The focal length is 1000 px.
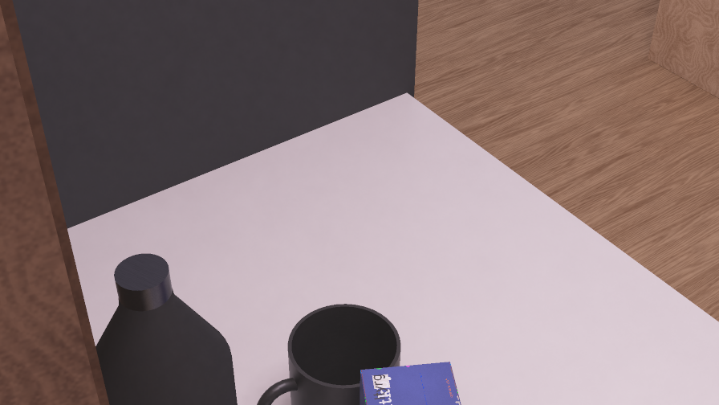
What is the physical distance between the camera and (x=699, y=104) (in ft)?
8.87

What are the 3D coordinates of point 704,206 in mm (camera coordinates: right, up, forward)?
(819, -10, 2365)

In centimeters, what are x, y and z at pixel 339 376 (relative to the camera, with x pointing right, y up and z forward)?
(-1.8, -15.0, 86.2)

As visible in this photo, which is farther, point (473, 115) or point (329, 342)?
point (473, 115)

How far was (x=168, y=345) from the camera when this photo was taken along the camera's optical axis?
56.3 centimetres

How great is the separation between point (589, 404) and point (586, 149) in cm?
173.3

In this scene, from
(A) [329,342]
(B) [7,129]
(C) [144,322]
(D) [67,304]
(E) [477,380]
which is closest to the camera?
(B) [7,129]

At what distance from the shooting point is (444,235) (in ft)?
3.44

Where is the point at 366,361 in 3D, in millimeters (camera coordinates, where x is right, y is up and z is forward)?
(6, -134, 844)

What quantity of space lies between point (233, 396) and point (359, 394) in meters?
0.16

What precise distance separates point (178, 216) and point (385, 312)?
0.26m

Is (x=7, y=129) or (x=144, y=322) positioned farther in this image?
(x=144, y=322)

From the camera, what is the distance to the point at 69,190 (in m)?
1.03

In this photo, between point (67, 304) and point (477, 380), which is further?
point (477, 380)

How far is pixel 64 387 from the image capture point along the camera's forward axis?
0.842ft

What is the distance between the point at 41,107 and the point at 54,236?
0.77 m

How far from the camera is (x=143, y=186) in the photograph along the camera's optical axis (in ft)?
3.56

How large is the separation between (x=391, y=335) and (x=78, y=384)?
0.55 meters

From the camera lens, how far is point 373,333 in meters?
0.82

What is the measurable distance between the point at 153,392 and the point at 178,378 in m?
0.02

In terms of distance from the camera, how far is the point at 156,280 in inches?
21.56

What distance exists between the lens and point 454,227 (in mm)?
1059

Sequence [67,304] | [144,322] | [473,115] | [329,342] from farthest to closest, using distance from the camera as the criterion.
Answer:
1. [473,115]
2. [329,342]
3. [144,322]
4. [67,304]
